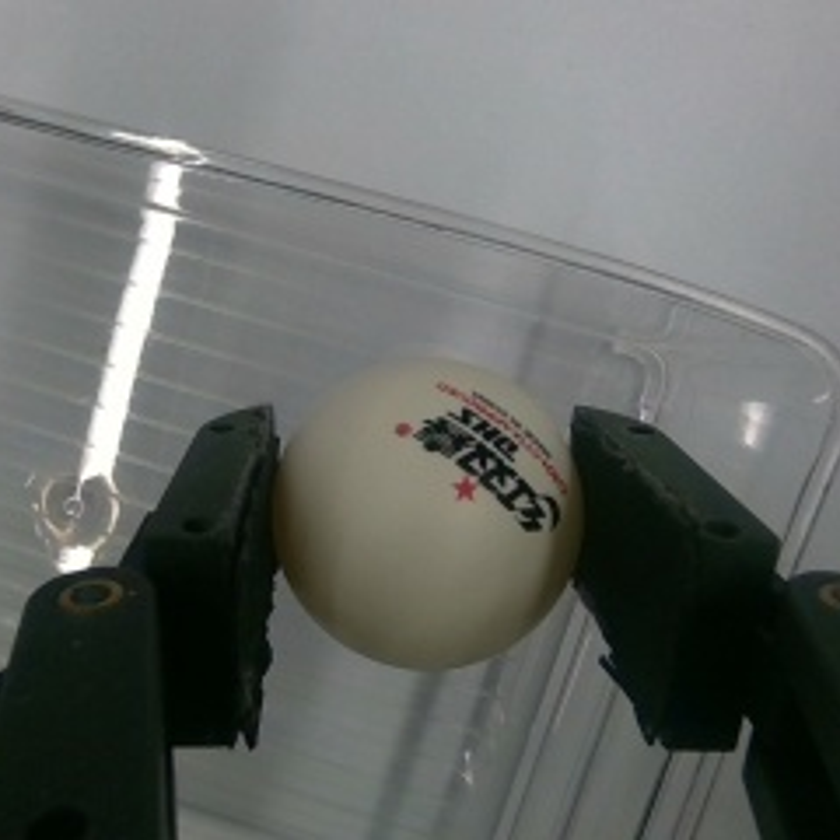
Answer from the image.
Prompt: How wide should I open the fingers to get around the white ping-pong ball in millimetres?
Response: 33

Prompt: How far into the scene is the white ping-pong ball, counting from the camera in millimetres?
Response: 72

